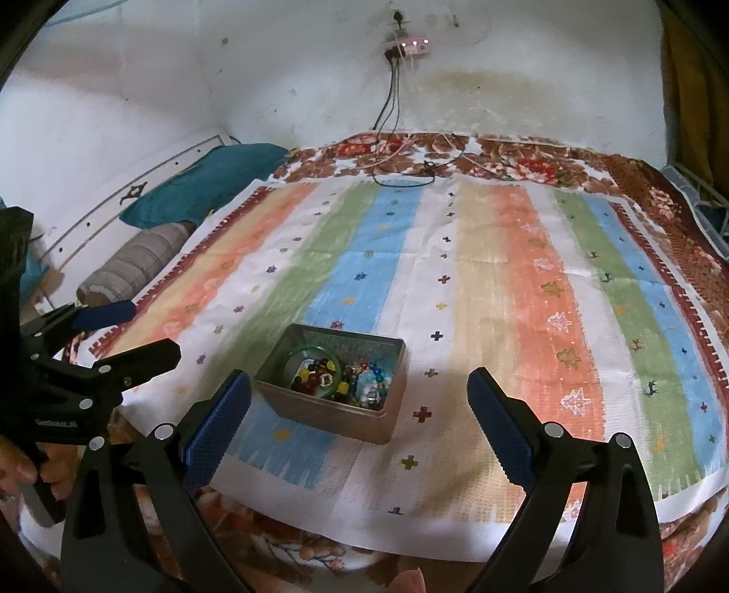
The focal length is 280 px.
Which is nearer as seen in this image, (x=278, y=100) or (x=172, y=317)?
(x=172, y=317)

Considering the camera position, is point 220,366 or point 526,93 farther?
point 526,93

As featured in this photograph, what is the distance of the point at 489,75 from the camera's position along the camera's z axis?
2.282 ft

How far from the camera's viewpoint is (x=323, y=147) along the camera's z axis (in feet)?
3.485

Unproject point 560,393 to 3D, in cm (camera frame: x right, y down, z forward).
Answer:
(23.4, 11.3, 25.9)

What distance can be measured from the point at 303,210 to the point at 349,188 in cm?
16.4

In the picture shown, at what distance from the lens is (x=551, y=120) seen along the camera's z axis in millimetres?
716

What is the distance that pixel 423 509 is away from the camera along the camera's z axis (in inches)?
7.63

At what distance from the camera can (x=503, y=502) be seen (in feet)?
0.604

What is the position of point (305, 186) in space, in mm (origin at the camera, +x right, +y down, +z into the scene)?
(-192, -370, 867)

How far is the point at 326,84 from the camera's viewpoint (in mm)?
898

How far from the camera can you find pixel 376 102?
35.78 inches

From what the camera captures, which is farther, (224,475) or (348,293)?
(348,293)

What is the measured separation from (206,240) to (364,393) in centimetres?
67.2

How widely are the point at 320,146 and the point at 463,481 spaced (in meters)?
1.234

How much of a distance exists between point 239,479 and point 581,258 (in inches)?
25.85

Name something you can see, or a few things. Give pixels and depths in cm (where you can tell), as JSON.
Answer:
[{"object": "green bangle", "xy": [299, 353]}, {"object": "striped cloth", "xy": [515, 292], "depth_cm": 39.3}, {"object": "metal tin", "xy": [318, 408], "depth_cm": 24.9}]

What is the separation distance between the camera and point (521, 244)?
478mm
